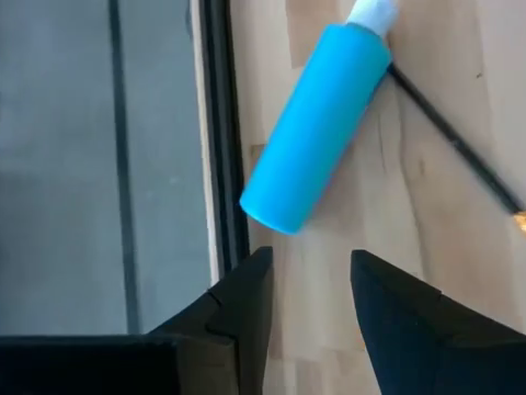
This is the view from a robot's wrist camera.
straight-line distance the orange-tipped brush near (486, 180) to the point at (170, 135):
54.1 inches
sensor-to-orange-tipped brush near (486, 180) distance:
8.2 inches
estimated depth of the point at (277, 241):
11.1 inches
